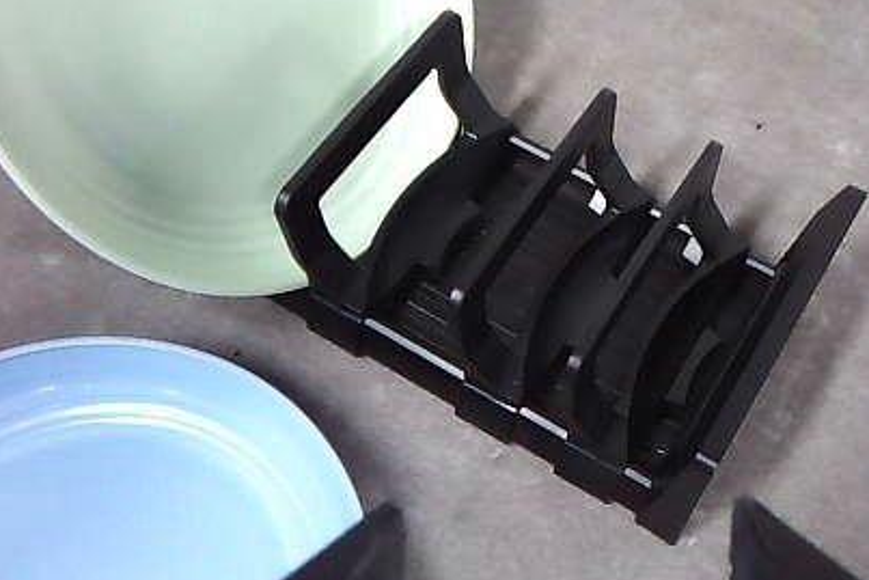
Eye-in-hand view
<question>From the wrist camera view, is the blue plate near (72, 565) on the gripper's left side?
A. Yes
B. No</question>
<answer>A</answer>
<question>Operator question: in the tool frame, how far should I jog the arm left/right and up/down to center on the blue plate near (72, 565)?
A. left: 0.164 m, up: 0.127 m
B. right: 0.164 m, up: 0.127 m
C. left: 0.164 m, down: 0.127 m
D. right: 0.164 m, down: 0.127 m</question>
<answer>C</answer>
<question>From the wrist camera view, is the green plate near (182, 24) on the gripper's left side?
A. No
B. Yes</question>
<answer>B</answer>
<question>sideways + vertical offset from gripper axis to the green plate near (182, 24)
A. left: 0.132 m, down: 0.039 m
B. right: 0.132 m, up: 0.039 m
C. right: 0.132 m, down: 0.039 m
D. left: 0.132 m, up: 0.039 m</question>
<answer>D</answer>
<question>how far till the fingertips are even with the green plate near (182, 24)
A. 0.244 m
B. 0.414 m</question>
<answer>A</answer>
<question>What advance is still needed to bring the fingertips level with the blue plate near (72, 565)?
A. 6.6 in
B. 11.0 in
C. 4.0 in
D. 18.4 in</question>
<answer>A</answer>
